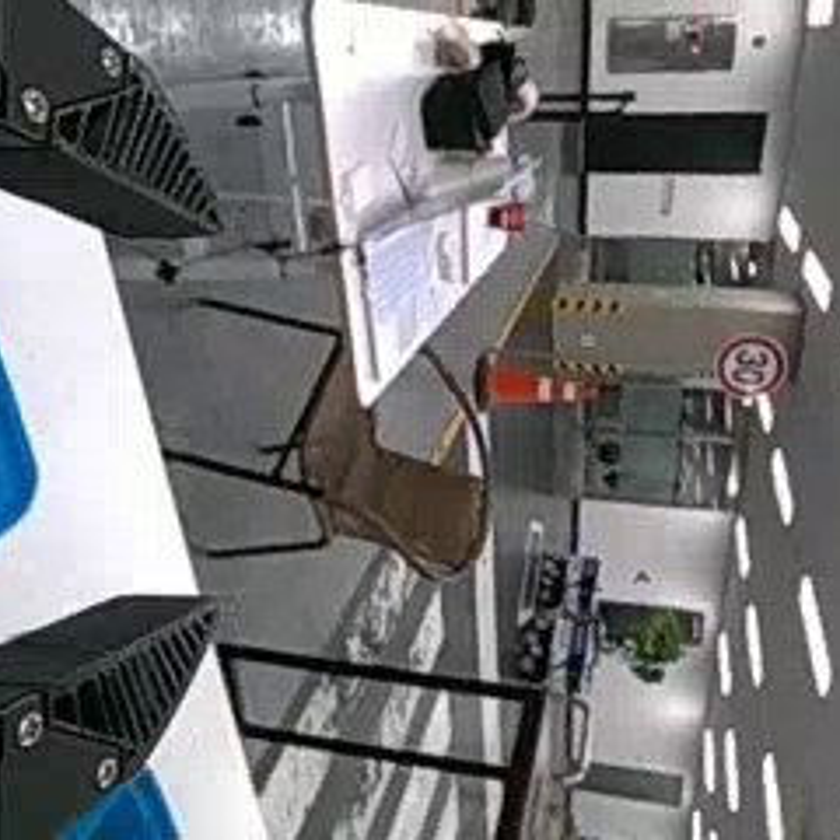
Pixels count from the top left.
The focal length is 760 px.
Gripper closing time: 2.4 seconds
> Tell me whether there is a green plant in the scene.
Yes, there is a green plant in the scene.
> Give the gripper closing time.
2.4 seconds.
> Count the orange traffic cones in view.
There is one orange traffic cone.
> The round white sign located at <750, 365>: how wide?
approx. 0.44 meters
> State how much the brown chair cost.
Can't tell from a photo.
